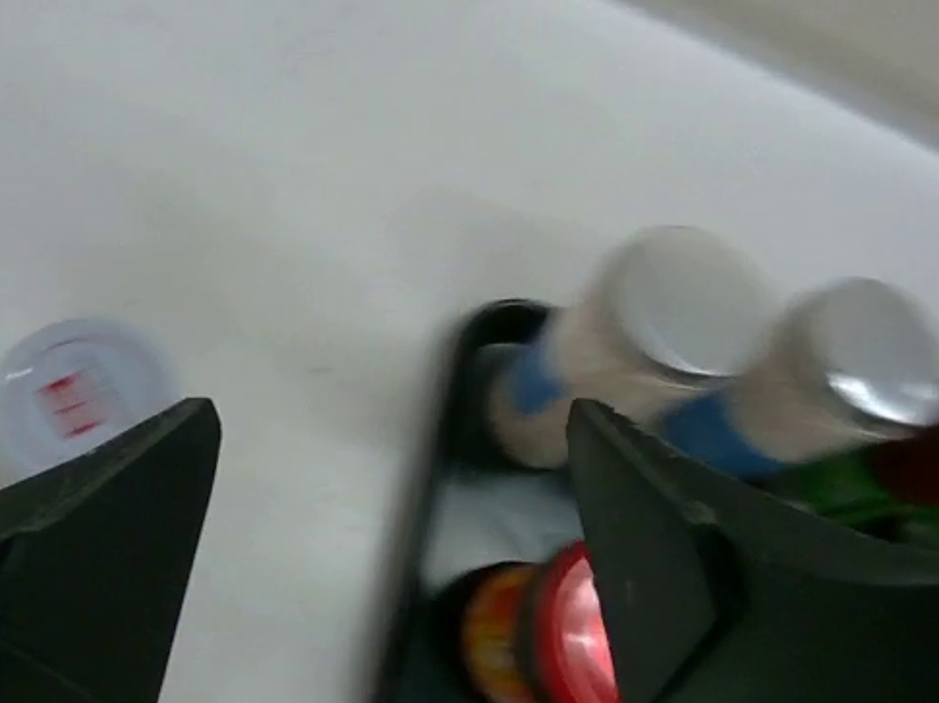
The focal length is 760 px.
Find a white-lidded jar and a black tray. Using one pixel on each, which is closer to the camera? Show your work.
White-lidded jar: pixel (671, 317), depth: about 25.5 cm
Black tray: pixel (482, 510), depth: about 36.9 cm
Compare the depths: 25.5 < 36.9
Closer: white-lidded jar
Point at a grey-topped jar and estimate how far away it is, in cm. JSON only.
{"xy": [847, 375], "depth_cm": 26.3}
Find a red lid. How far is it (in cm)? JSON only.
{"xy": [572, 646], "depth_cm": 22.2}
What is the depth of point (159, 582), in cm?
11.9
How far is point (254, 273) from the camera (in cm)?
38.7
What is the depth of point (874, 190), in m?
0.517
